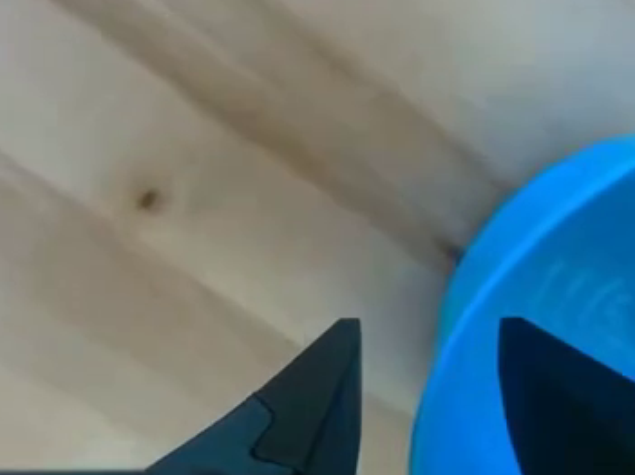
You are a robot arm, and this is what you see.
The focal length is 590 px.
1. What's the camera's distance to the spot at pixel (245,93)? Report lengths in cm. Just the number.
11.8
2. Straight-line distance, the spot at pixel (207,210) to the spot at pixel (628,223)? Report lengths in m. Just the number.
0.091
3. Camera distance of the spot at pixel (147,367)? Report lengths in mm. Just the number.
139
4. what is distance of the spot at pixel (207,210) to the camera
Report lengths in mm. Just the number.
127
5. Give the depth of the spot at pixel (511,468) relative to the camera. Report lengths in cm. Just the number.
13.0
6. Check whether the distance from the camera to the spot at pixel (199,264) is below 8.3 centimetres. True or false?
False
